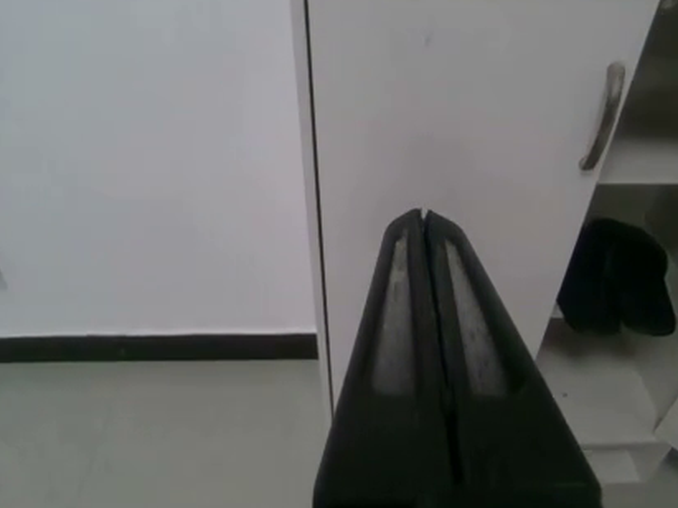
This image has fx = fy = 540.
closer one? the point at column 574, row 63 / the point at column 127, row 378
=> the point at column 574, row 63
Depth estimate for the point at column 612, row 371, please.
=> 80.8 cm
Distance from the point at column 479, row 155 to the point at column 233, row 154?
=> 39.8 cm
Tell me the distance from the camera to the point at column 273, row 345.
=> 97.1 cm
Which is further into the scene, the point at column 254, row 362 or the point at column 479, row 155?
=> the point at column 254, row 362
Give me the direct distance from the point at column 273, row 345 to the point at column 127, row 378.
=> 26.1 cm
